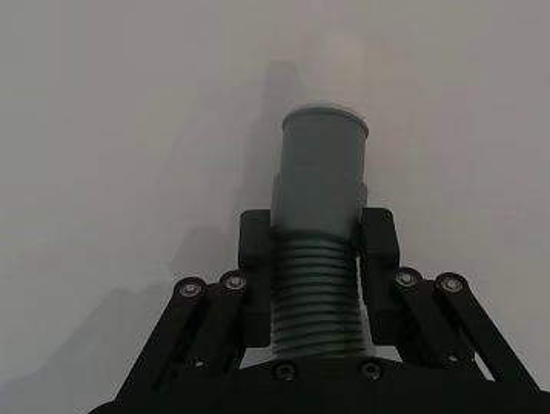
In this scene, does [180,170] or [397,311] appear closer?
[397,311]

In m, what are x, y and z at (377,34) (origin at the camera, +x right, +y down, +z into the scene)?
(0.034, -0.058, 0.199)

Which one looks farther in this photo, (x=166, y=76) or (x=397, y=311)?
(x=166, y=76)

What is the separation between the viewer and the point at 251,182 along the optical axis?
0.179 meters

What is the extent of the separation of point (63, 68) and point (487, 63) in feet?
0.455

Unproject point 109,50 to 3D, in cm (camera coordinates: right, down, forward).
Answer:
(-5.4, -5.1, 19.5)

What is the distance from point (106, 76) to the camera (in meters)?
0.192

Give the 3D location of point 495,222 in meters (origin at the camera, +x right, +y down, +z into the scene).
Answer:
(0.065, 0.004, 0.177)

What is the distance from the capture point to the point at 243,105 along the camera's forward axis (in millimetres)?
189

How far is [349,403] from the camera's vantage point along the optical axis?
0.336ft

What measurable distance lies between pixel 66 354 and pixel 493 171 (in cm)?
13.2

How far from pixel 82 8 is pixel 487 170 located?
0.468 feet

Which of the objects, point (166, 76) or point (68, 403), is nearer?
point (68, 403)

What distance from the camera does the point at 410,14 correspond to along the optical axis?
202mm

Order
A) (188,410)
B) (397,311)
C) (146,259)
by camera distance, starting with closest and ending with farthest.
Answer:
(188,410), (397,311), (146,259)

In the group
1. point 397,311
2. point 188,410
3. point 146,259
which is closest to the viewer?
point 188,410

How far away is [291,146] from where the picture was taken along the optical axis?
6.66 inches

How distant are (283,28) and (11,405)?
0.136 metres

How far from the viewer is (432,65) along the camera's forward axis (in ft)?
0.641

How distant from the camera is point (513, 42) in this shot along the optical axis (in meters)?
0.200

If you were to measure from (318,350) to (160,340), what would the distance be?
0.040 meters

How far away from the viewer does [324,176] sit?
0.532ft
